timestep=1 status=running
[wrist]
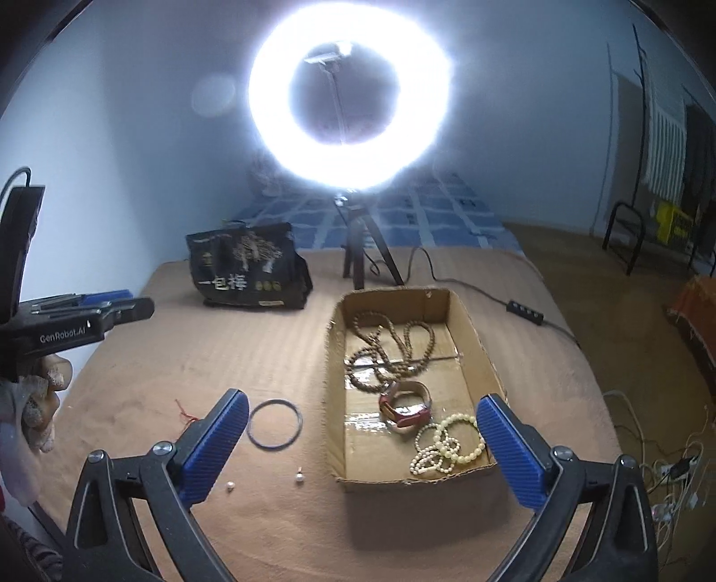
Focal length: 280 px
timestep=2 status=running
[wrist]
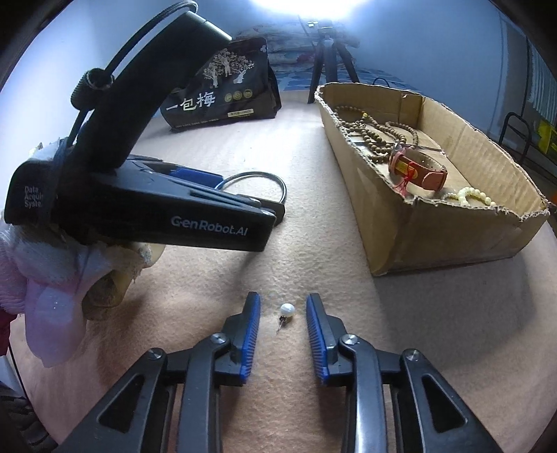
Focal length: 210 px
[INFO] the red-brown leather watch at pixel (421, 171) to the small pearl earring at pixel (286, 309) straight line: 0.150 metres.
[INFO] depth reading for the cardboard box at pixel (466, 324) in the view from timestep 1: 0.342 metres.
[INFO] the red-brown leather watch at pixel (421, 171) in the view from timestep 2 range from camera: 0.141 metres.
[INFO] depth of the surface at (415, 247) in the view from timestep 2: 0.093 metres.
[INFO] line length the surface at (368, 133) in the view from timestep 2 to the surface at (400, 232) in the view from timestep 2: 0.198 metres.
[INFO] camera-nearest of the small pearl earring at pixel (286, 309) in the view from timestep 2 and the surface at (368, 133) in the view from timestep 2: The small pearl earring at pixel (286, 309) in the view from timestep 2.
